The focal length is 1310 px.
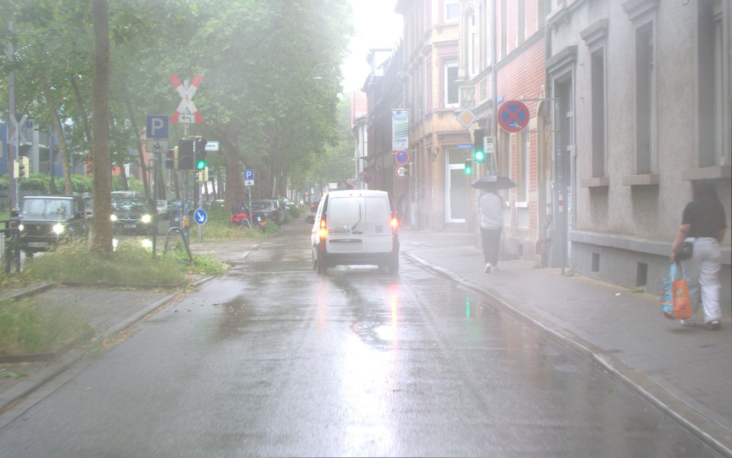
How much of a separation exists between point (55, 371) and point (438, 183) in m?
44.6

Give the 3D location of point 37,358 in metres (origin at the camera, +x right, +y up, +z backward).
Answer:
(-2.84, -1.16, -11.39)

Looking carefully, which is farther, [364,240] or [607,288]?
[364,240]

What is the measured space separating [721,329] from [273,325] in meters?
5.23

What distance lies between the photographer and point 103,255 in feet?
70.5

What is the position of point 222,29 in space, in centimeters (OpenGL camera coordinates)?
(-593, 814, -5505)

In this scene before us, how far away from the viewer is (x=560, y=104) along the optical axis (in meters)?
25.6

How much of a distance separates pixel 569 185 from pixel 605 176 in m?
1.36

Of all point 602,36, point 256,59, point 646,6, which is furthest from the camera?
point 256,59

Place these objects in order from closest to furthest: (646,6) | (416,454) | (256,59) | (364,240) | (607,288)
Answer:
(416,454) < (646,6) < (607,288) < (364,240) < (256,59)

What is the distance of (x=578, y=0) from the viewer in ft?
81.3

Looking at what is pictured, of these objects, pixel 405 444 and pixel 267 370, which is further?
pixel 267 370

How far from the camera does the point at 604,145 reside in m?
21.7

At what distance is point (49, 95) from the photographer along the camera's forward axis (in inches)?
2744

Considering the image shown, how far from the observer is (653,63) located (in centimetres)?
1863

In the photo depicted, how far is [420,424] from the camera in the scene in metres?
9.00

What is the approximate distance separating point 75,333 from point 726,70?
26.7 feet

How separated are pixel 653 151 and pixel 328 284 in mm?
7329

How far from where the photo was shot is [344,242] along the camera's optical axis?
27.0 meters

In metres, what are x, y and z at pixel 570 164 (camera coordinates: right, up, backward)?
(4.00, 1.15, -25.33)

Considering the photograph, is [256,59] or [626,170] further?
[256,59]

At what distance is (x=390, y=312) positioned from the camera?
27.2m

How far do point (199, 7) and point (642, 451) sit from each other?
19.4 meters
